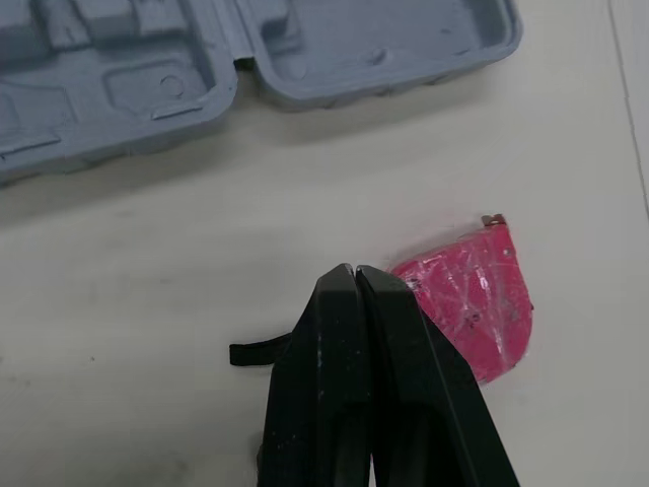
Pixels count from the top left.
**If you stretched a string from the tape measure at pixel column 477, row 295 straight to the point at column 47, row 79, how long would it be? In inches, please.**
6.7

**What's the depth to the tape measure at pixel column 477, row 295? In inches, please.**
6.2

**How far is the point at column 311, row 193 from the point at column 123, row 270? In inches, please.**
2.8

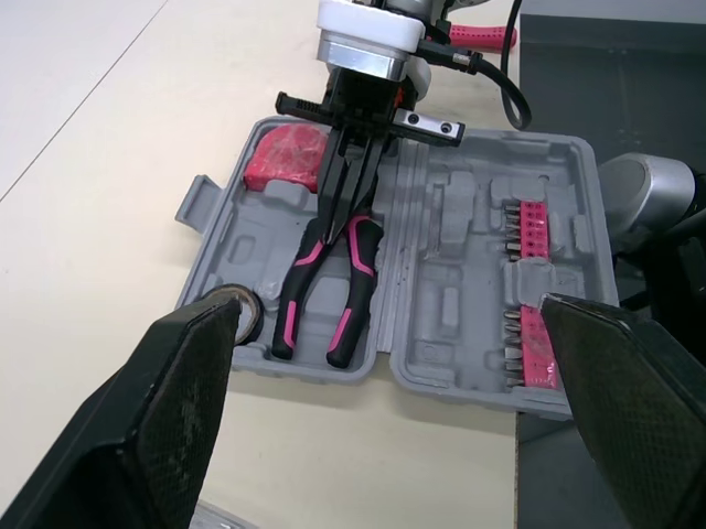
**If you stretched a string from the point at column 33, row 347 straight to the red tape measure at pixel column 285, row 155, how long would it be? In inches, please.**
7.9

**What's the depth to the red tape measure at pixel column 285, row 155? In inches, please.**
12.2

**How far is the point at column 553, row 212 from the point at column 185, row 198? In inches, please.**
9.3

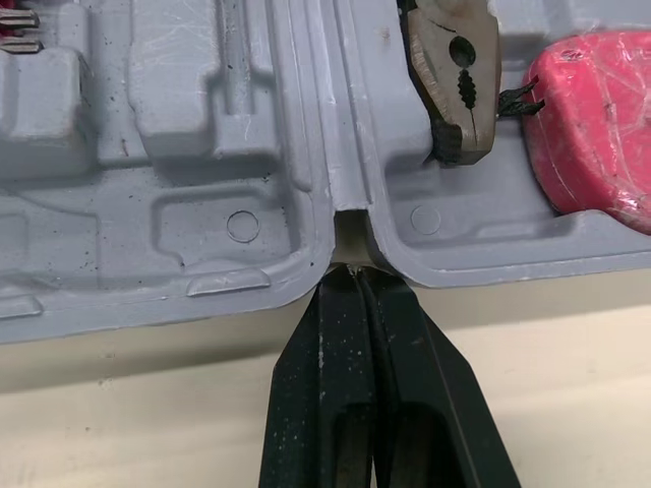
**If you stretched a string from the pink tape measure at pixel column 595, row 107 straight to the point at column 544, row 208, how long would it be? In inches, please.**
1.1

**What's the depth to the point at column 581, row 353? In inches, please.**
4.2

**How far is the point at column 136, row 357 from the point at column 565, row 254? In inches, please.**
4.1

